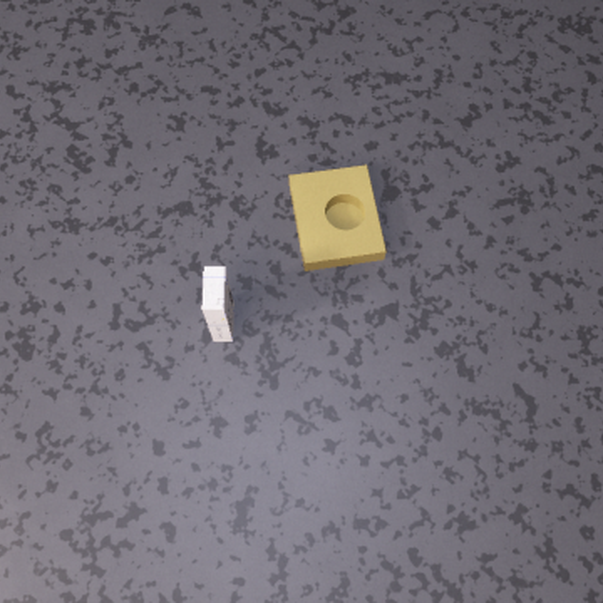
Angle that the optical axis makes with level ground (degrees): 69
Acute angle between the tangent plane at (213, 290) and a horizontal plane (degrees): 0
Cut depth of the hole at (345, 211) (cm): 1.2
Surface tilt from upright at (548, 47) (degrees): 90
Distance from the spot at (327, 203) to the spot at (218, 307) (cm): 11.8
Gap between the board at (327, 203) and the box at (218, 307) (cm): 4.9
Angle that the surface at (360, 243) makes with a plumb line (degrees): 90
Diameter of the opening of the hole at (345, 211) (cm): 2.6
